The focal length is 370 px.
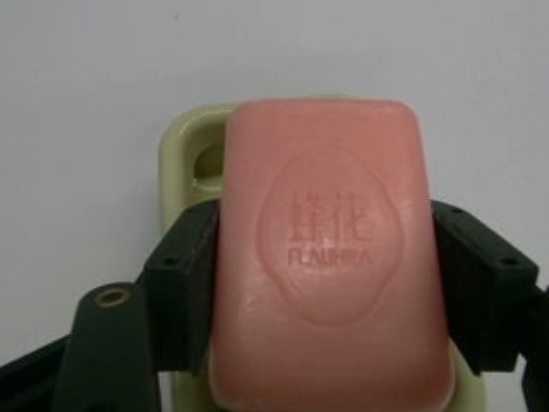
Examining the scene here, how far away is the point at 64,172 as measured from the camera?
0.158m

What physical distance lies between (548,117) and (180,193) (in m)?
0.185

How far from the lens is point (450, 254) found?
79mm

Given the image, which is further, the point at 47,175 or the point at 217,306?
the point at 47,175

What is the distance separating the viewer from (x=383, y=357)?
0.231ft

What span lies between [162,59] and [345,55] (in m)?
0.094

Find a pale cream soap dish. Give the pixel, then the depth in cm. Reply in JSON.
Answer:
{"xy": [175, 155], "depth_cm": 12.8}

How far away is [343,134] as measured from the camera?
83mm

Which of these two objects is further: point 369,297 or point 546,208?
point 546,208

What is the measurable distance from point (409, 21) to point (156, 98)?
0.146 meters

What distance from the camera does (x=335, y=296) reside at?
0.072m

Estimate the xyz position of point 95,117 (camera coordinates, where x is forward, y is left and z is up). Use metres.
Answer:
(0.170, 0.081, 0.040)

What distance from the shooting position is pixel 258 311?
71 millimetres

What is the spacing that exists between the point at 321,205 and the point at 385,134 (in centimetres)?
2.3

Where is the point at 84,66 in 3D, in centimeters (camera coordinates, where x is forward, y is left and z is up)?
(18.3, 9.3, 6.8)

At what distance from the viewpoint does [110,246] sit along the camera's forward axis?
0.145 meters

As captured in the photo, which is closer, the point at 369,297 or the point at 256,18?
the point at 369,297

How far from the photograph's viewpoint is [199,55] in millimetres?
190
